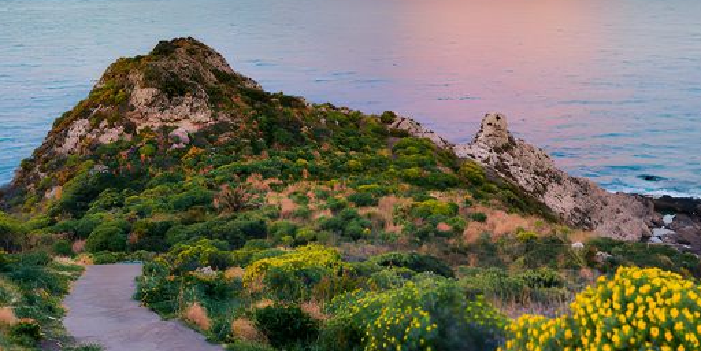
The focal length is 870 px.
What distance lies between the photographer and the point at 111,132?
39.4 meters

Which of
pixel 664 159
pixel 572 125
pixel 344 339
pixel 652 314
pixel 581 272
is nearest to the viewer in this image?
pixel 652 314

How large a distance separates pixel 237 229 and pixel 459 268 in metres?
7.51

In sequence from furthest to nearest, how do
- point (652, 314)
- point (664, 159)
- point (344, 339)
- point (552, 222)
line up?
point (664, 159)
point (552, 222)
point (344, 339)
point (652, 314)

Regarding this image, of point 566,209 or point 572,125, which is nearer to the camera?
point 566,209

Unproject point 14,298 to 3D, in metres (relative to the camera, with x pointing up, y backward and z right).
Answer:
(-2.11, -14.70, -5.80)

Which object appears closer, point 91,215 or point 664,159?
point 91,215

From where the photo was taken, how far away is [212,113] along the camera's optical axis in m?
41.1

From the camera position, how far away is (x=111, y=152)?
37.3 metres

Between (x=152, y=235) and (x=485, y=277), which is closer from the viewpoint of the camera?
(x=485, y=277)

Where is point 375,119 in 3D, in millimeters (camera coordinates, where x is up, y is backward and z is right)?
(2744, -44903, 1242)

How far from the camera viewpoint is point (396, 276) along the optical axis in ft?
54.1

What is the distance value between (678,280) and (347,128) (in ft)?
117

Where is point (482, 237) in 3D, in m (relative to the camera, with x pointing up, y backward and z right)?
(-2.00, -27.73, 4.16)

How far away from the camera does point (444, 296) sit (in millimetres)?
10779

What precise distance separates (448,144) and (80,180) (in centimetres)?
1826

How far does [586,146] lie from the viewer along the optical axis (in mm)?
66132

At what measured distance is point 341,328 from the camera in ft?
40.1

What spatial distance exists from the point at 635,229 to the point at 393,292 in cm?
3168

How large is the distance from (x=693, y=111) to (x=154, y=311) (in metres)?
73.8

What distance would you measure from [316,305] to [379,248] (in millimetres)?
10667

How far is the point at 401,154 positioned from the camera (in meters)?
40.4

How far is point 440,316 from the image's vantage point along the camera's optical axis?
10.6m
